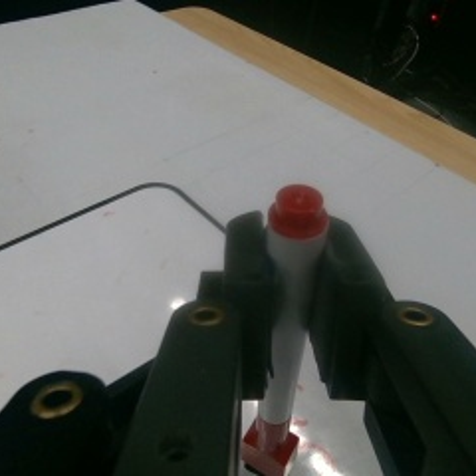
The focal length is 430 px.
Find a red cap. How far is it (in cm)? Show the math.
Position in the image: (298, 219)
Endpoints: (268, 212), (324, 212)
Span in the image = 324 - 268 = 56 px
Real span ≈ 1.1 cm
Distance = focal length × real span / span in the image = 430 × 1.1 / 56 = 8.4 cm
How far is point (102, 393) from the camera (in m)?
0.059
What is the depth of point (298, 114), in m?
0.343
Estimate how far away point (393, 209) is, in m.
0.271
